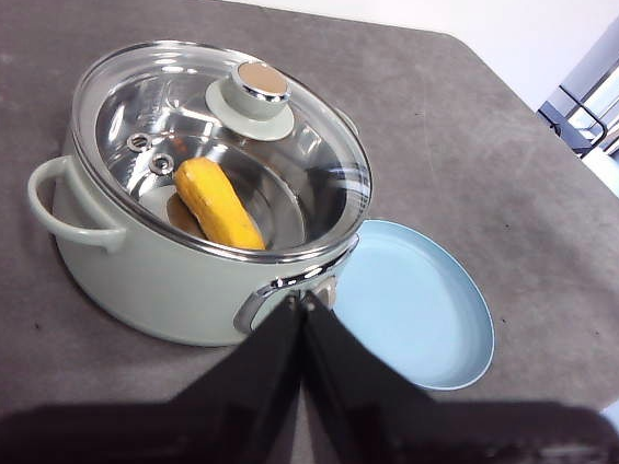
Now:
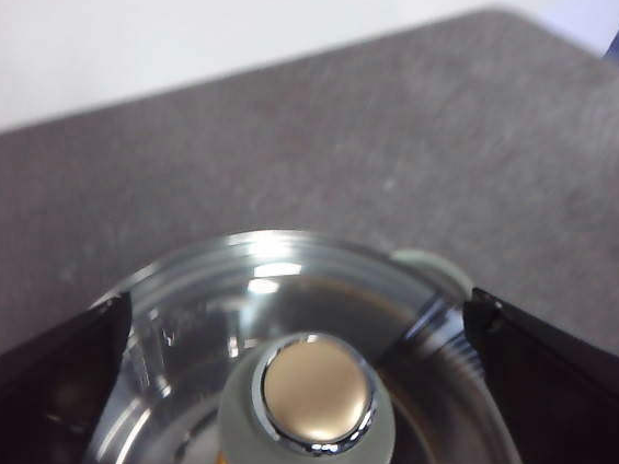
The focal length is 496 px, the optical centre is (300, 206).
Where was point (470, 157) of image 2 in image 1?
[391, 115]
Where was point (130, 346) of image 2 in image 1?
[148, 81]
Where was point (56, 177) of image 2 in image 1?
[87, 17]
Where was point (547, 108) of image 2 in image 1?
[458, 108]
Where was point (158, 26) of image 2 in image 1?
out of view
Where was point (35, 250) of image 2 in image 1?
[64, 54]
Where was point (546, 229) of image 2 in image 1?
[425, 170]
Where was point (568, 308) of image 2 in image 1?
[420, 213]
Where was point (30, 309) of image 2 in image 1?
[54, 85]
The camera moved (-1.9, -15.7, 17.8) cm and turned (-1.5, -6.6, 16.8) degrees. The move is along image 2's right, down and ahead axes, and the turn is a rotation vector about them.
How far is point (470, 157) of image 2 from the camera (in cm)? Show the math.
Same point in image 1: (391, 115)
Lens distortion: small
Without the rotation = (391, 115) rotated by (1.5, 6.6, -16.8) degrees = (418, 68)
Disparity in y = 68 - 157 = -89 px
Pixels from centre = 68 - 206 = -138 px
Depth = (focal length * move down - pixels from centre * move ahead) / disparity = (496 * (-15.7) - (-138) * 17.8) / (-89) = (-7787.2 - (-2456.4)) / (-89) = -5330.8 / (-89) = 59.9 cm
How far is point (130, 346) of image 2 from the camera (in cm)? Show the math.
Same point in image 1: (148, 81)
Lens distortion: small
Without the rotation = (148, 81) rotated by (1.5, 6.6, -16.8) degrees = (177, 111)
Disparity in y = 111 - 346 = -235 px
Pixels from centre = 111 - 206 = -95 px
Depth = (focal length * move down - pixels from centre * move ahead) / disparity = (496 * (-15.7) - (-95) * 17.8) / (-235) = (-7787.2 - (-1691)) / (-235) = -6096.2 / (-235) = 25.9 cm
